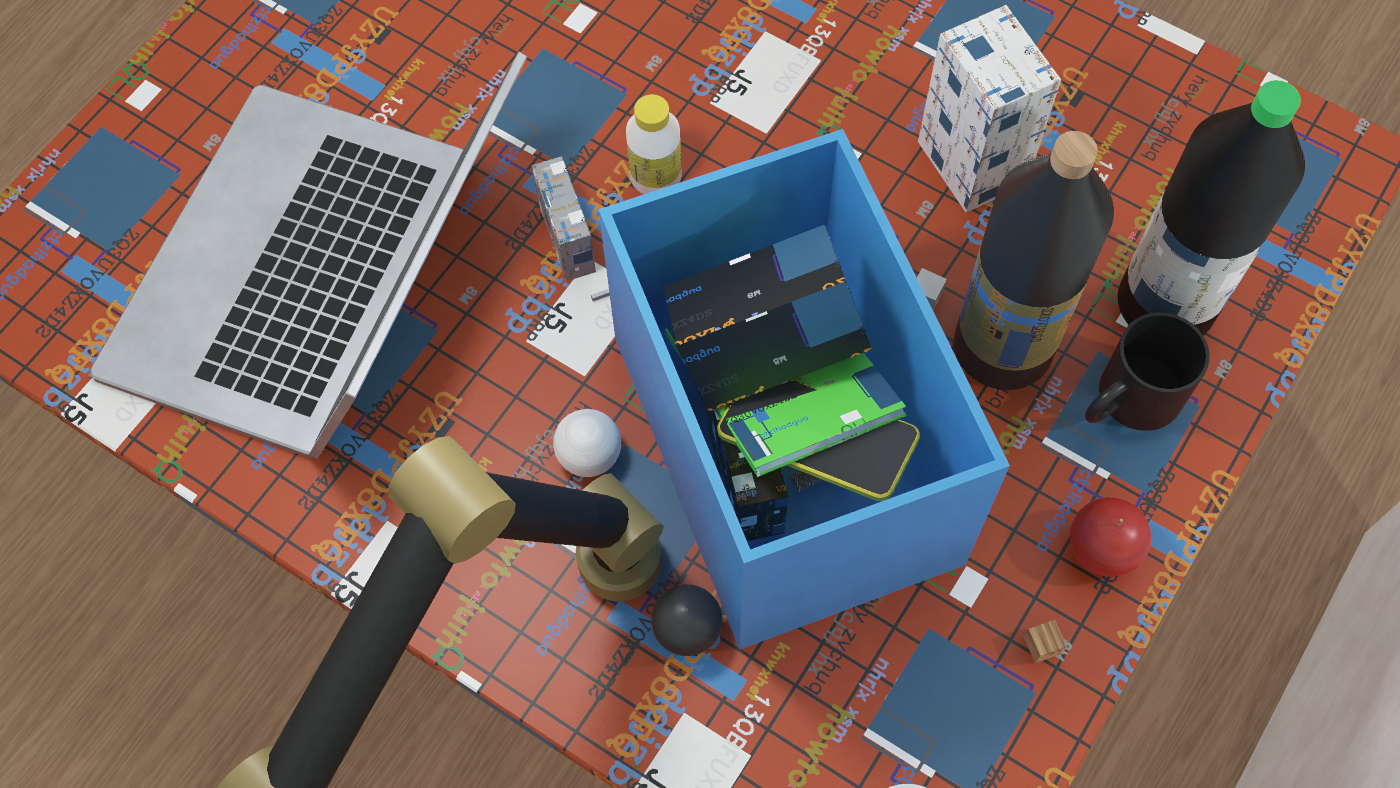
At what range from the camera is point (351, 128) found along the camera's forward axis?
1498 millimetres

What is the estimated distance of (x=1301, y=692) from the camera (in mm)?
1925

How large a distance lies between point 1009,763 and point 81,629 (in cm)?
132.4

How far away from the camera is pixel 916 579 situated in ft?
4.307

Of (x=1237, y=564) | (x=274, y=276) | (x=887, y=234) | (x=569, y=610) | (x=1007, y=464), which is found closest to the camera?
(x=1007, y=464)

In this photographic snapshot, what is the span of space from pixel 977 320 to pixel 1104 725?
888 millimetres

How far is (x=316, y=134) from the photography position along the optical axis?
1.495 meters

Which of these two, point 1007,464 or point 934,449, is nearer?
point 1007,464

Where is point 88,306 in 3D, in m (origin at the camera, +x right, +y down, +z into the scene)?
(-0.545, -0.078, 1.437)

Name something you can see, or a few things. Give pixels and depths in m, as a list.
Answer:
- box (564,218): 1.391 m
- laptop (288,268): 1.436 m

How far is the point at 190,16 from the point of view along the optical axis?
1.567 meters

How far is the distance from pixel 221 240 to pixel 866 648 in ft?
2.221

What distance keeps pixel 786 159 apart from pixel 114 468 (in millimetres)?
1297

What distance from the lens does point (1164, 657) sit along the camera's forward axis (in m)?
2.054

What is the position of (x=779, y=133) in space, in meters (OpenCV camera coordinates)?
(0.074, -0.243, 1.506)

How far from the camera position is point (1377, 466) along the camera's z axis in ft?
7.083

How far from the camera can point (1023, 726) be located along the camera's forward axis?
1275 mm
